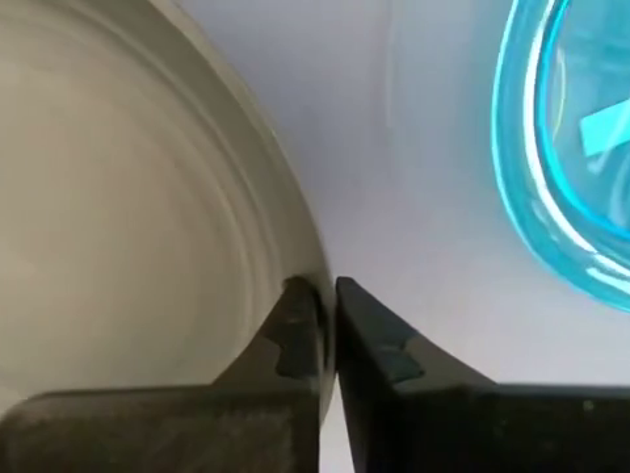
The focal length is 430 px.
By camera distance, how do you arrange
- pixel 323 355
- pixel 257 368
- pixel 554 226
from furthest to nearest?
pixel 554 226, pixel 323 355, pixel 257 368

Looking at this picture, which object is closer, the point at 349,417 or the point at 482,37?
the point at 349,417

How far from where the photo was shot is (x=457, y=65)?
116 millimetres

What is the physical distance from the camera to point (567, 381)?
167 mm

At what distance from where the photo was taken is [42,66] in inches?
4.28

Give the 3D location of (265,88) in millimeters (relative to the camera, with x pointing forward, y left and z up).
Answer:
(116, 14, 40)

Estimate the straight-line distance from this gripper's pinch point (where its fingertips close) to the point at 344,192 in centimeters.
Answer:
3.9

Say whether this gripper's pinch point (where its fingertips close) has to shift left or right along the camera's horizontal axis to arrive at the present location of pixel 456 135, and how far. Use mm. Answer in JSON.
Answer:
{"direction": "right", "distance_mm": 38}

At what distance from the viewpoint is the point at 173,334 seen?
0.138m

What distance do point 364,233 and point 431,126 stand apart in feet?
0.121

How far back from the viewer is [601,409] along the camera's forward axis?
3.8cm

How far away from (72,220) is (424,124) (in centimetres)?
10.8

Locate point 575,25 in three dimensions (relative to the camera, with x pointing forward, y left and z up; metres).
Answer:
(0.112, -0.065, 0.053)

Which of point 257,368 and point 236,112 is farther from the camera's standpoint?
point 236,112

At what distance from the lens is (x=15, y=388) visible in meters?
0.148

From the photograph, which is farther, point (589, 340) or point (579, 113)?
point (589, 340)

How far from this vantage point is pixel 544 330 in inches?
6.14

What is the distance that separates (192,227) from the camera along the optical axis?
12.6 cm

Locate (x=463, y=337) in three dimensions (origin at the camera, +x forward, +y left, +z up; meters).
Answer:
(0.156, -0.053, -0.036)

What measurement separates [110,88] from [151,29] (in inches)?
0.77

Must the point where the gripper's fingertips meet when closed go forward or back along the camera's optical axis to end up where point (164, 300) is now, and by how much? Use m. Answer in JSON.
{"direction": "forward", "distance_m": 0.025}

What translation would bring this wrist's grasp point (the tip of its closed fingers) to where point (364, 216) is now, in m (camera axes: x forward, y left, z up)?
(0.024, -0.013, 0.025)

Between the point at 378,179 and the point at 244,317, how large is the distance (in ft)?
0.192

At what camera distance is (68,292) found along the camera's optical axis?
134 mm

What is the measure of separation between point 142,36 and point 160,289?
7.4cm

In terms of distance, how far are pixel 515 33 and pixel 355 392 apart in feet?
0.320

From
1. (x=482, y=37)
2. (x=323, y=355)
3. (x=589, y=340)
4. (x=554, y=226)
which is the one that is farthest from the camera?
(x=589, y=340)
